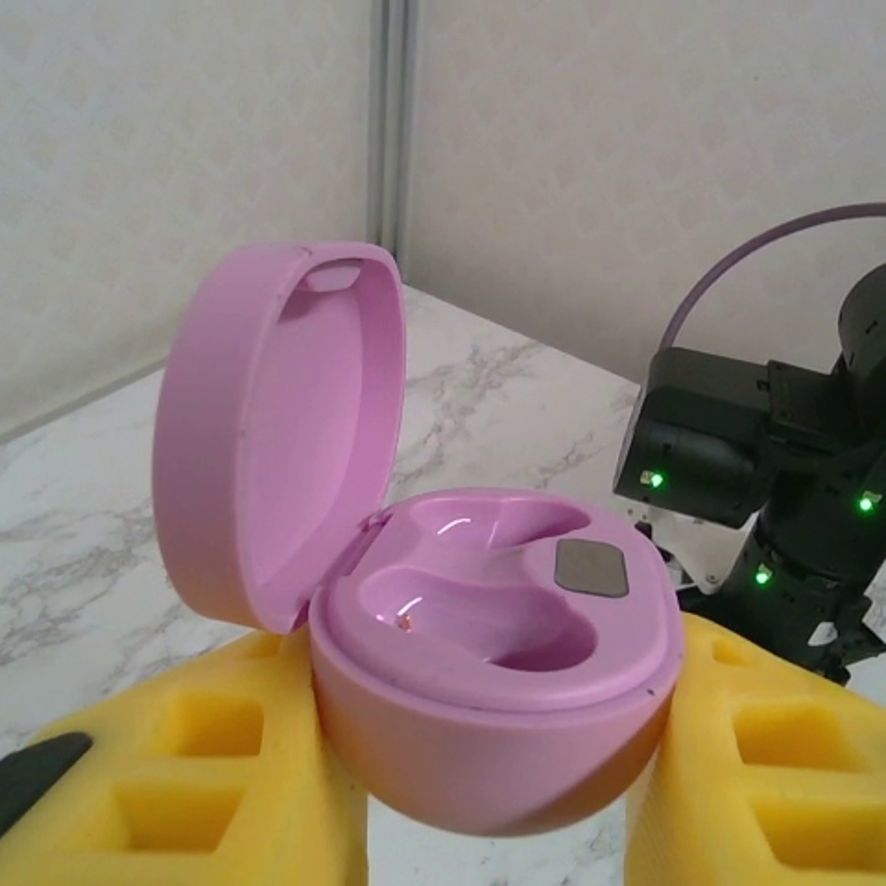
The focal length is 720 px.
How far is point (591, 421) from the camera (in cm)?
66.0
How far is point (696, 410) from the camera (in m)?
0.298
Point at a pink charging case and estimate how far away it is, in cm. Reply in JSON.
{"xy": [495, 628], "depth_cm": 8.4}
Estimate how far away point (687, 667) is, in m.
0.077
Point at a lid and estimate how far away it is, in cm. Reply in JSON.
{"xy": [285, 373], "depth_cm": 9.3}
